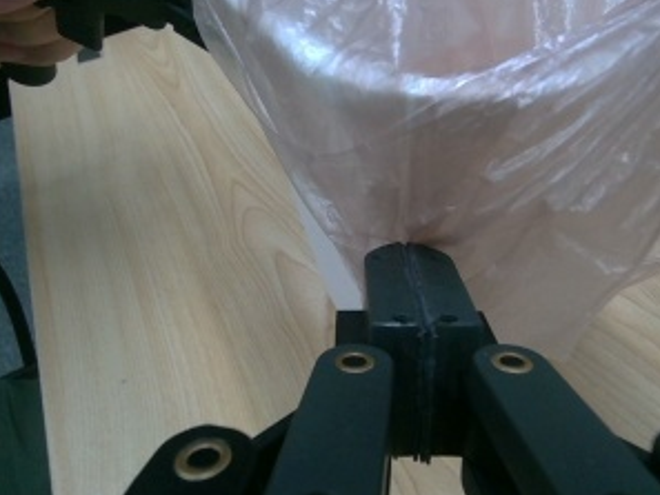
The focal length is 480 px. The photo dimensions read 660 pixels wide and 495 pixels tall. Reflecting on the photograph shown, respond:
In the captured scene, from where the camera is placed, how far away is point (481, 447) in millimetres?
71

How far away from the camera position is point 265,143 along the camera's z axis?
0.335 meters

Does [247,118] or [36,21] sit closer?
[36,21]

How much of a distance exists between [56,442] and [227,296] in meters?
0.097

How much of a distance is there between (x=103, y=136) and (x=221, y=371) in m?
0.233

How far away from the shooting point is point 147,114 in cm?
38.2

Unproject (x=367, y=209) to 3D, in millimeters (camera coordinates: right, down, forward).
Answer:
(8, -8, 105)

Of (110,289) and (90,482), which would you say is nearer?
(90,482)

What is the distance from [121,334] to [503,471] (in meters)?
0.225

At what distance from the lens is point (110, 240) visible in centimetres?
29.4

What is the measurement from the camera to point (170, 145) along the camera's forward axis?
350 millimetres

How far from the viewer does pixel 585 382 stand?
7.65 inches

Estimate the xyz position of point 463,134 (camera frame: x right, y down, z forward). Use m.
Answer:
(0.024, -0.021, 0.087)

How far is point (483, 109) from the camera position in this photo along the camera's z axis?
0.083 meters

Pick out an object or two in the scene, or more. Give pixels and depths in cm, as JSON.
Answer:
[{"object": "bag", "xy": [414, 225], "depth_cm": 10.5}]

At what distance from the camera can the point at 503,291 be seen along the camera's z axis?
12.9cm

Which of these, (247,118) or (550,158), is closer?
(550,158)

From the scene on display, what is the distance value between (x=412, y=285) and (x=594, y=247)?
0.052m
